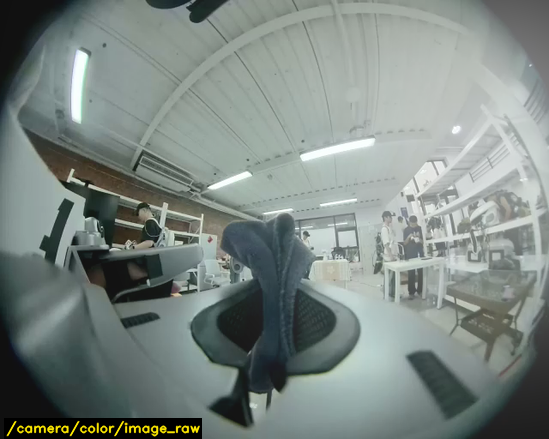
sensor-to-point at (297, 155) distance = 2.29 meters
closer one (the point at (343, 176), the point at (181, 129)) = the point at (181, 129)
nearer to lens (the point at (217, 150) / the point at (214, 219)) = the point at (217, 150)
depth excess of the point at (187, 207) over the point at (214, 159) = 0.92 meters
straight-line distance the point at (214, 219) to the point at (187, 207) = 1.06 meters
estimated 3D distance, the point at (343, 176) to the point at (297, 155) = 1.63 meters
